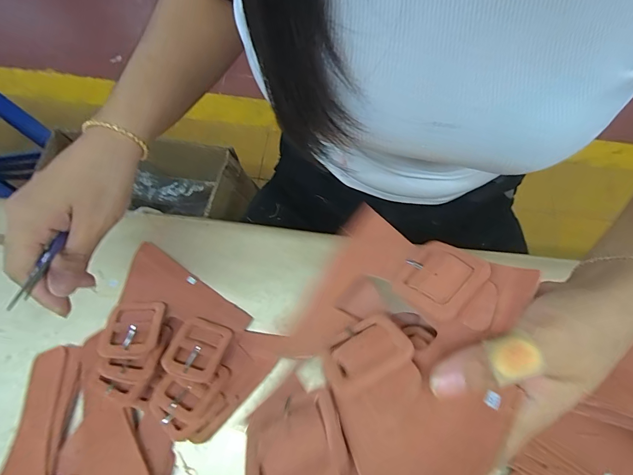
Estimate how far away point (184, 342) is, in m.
0.32
